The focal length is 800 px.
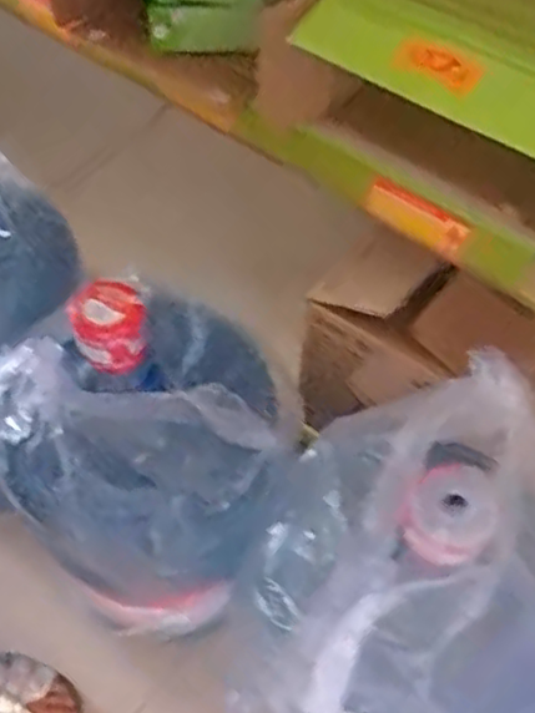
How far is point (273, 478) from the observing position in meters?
0.664

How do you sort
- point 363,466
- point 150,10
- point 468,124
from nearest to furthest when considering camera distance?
point 468,124, point 363,466, point 150,10

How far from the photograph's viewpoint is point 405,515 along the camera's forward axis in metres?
0.537

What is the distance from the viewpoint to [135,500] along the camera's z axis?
647 mm

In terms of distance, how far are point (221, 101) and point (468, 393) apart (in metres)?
0.323

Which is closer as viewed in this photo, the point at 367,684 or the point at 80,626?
the point at 367,684

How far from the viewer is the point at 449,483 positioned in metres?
0.534

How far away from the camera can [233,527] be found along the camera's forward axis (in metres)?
0.652

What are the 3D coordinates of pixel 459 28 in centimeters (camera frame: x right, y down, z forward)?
(12.7, -21.7, 55.9)

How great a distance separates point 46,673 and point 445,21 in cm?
79.2

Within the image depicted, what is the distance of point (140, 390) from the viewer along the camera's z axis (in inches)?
26.09

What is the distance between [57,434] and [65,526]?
0.269 feet

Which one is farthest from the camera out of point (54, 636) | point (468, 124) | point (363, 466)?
point (54, 636)

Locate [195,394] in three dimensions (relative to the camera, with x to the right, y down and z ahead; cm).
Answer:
(-6.1, 3.3, 66.6)

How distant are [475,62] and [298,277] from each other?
67.8 centimetres

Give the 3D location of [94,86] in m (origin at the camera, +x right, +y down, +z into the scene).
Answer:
(-0.274, -0.420, 1.281)

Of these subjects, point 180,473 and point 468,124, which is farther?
point 180,473

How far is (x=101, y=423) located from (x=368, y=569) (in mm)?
258

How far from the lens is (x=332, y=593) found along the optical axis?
532 mm

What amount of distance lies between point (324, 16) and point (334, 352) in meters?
0.338

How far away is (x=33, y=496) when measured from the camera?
26.48 inches

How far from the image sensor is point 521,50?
1.751ft

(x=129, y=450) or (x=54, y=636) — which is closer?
(x=129, y=450)
